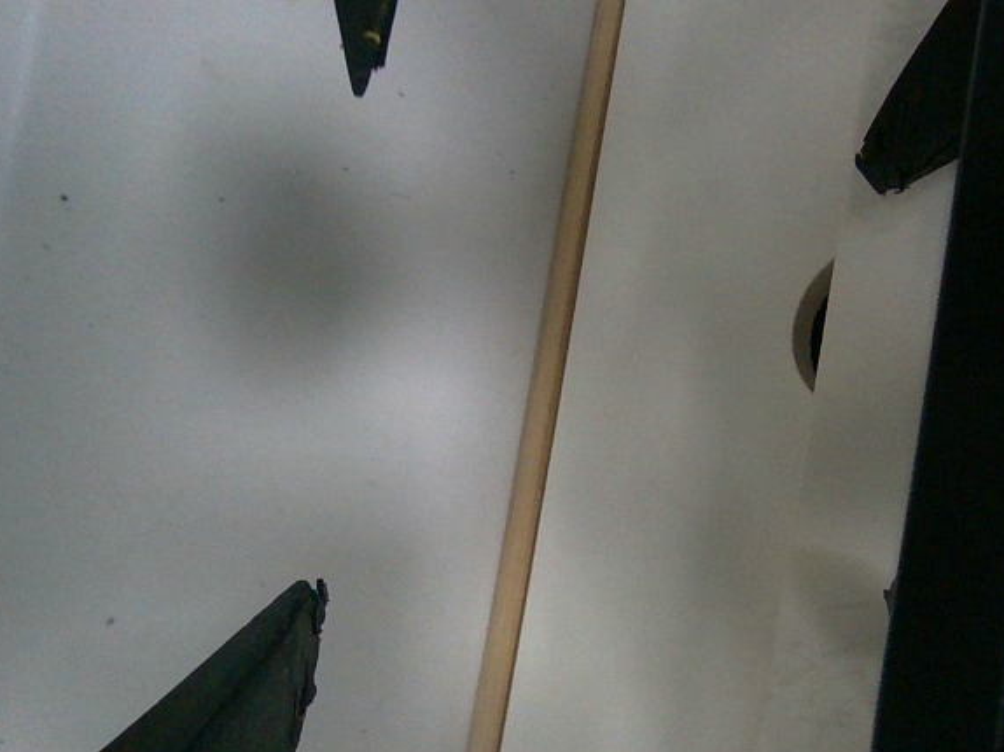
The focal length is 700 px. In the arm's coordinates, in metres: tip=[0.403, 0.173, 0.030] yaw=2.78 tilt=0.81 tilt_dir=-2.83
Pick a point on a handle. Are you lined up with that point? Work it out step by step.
Handle: at (975, 455)
Where the gripper would land if lowered vertically: (574, 584)
Gap right in the picture ≈ 0.004 m
Gap up in the picture ≈ 0.023 m
Picture right, in the arm's axes = (cos(yaw), sin(yaw)) = (cos(2.78), sin(2.78)) = (-0.935, 0.354)
Picture up, in the arm's axes = (-sin(yaw), cos(yaw)) = (-0.354, -0.935)
Move = gap right × picture right + gap up × picture up = 0.004 × (-0.935, 0.354) + 0.023 × (-0.354, -0.935) = (-0.012, -0.020) m
New position = tip + move = (0.403, 0.173) + (-0.012, -0.020) = (0.391, 0.153) m
Distance to move = √((-0.012)² + (-0.020)²) = 0.023 m
Lined up (within 0.02 m)? 0.023 ≥ 0.02, so no
